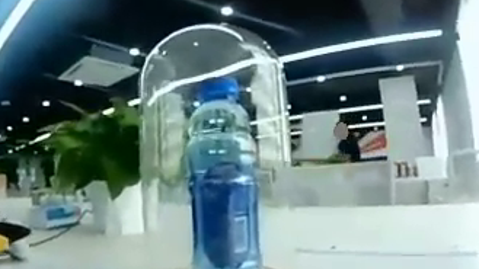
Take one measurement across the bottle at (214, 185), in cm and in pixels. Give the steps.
True span ≈ 6.2 cm
Opposite edges: (189, 187), (256, 183)
Apparent span = √((256 − 189)² + (187 − 183)²) = 67 px
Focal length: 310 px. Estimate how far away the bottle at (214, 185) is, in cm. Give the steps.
Distance from the camera = focal length × true span / apparent span = 310 × 6.2 / 67 = 28.7 cm
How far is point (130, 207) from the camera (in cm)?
70.9
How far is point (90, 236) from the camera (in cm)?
68.2
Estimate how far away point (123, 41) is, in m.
3.566
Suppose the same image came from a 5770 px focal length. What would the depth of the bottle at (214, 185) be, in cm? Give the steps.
Distance from the camera = focal length × true span / apparent span = 5770 × 6.2 / 67 = 533.9 cm
